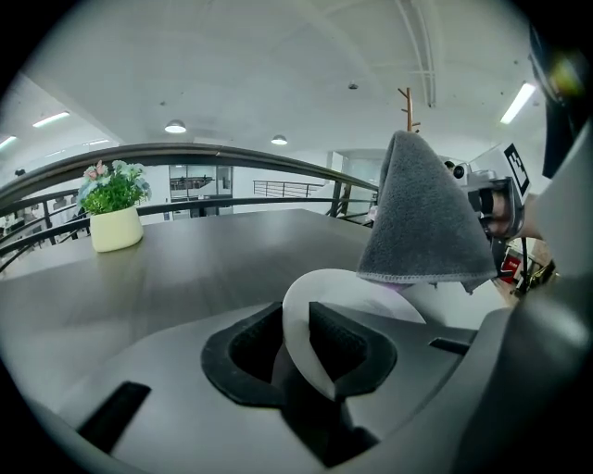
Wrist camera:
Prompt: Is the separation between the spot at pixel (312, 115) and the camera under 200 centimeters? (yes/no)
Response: no

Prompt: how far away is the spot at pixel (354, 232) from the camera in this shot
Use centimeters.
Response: 45.2 centimeters

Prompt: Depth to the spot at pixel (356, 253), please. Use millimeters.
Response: 299 millimeters

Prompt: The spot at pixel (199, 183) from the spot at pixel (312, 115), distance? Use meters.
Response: 6.208 meters

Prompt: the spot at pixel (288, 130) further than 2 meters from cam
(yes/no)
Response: yes

